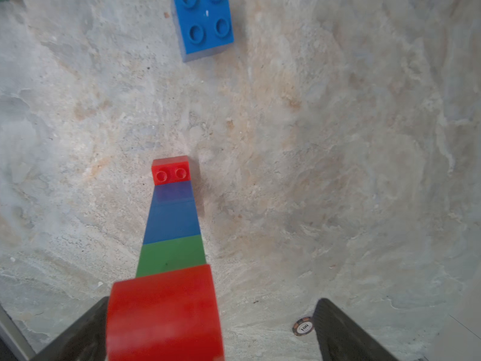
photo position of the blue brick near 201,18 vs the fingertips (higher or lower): higher
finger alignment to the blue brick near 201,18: left: 0.9cm / up: 11.9cm
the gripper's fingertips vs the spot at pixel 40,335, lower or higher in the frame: higher
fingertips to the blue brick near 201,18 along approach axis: 8.9cm
